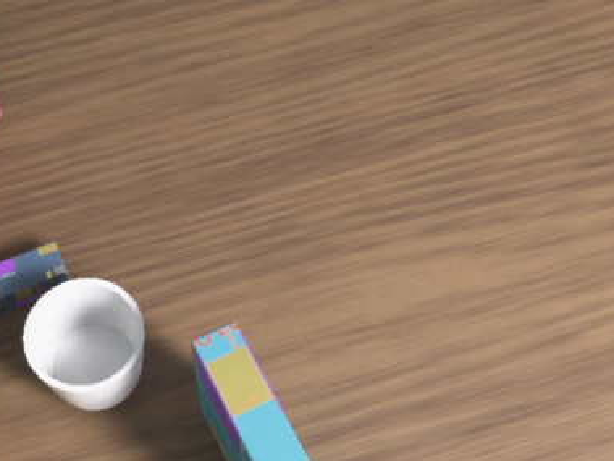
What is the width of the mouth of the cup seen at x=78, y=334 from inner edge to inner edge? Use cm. 5.8 centimetres.
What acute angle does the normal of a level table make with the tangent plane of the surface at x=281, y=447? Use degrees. 90°.
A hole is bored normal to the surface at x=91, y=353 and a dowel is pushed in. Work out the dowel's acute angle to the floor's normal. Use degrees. 0°.
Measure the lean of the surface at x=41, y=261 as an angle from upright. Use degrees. 90°.
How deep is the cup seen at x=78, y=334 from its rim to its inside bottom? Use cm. 4.6 centimetres.
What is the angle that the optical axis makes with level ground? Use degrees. 64°.
